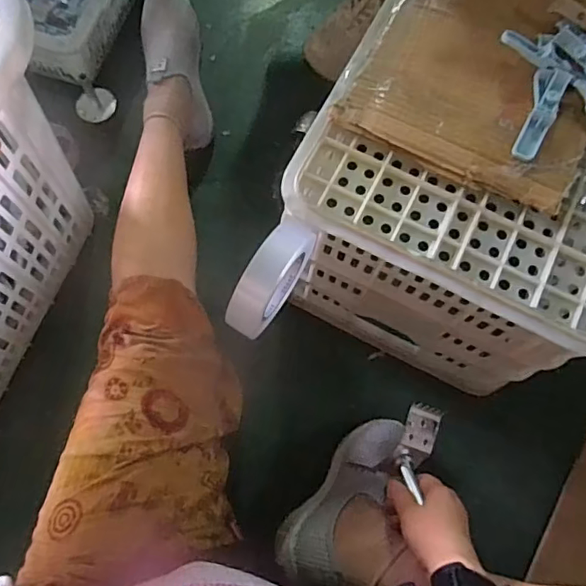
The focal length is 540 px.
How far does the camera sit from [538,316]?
50.2 cm

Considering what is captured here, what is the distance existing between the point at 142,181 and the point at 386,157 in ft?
1.021

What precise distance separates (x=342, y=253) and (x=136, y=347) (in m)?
0.237

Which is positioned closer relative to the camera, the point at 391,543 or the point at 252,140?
the point at 391,543

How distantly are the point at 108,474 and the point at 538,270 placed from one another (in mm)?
430

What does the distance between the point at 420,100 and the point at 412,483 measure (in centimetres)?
38.9

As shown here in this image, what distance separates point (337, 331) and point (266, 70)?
0.464 m

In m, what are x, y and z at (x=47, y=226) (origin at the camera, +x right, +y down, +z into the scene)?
(-0.296, -0.081, 0.641)

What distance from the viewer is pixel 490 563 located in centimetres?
74.8

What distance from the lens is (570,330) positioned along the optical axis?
0.503 metres

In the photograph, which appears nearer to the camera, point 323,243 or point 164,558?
point 164,558

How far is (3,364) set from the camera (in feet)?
2.251

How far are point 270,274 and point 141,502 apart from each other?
0.726 ft

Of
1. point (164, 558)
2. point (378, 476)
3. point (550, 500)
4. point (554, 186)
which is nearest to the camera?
point (164, 558)

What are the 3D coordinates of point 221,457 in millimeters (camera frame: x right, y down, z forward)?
(-70, 162, 536)

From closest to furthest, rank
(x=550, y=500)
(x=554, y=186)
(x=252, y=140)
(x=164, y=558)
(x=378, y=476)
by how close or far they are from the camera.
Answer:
(x=164, y=558) < (x=554, y=186) < (x=378, y=476) < (x=550, y=500) < (x=252, y=140)

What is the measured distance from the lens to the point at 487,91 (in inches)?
22.29

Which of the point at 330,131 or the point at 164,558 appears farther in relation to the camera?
the point at 330,131

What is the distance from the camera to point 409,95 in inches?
21.90

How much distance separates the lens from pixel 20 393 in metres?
0.743

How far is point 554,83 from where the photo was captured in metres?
0.547

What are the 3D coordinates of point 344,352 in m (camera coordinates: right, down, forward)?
(0.070, 0.082, 0.758)

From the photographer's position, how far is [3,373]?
70.0 centimetres
